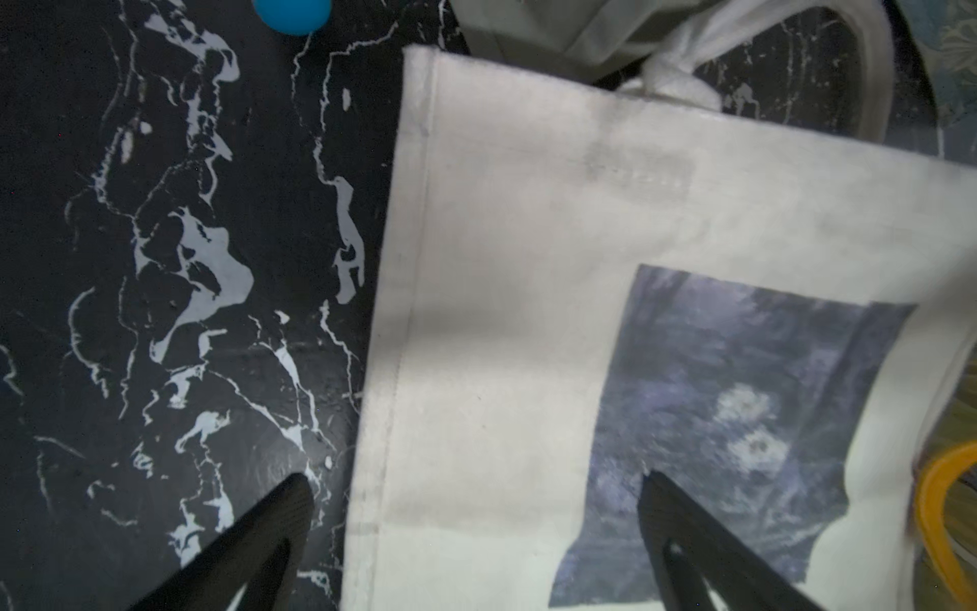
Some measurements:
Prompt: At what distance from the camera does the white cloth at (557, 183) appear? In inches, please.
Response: Roughly 5.3 inches.

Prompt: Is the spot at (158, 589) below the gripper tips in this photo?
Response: Yes.

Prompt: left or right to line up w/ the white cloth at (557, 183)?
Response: Right.

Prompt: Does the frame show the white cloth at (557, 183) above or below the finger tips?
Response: Above.

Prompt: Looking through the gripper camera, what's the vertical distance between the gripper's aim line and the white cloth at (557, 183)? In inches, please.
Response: Up 2.6 inches.

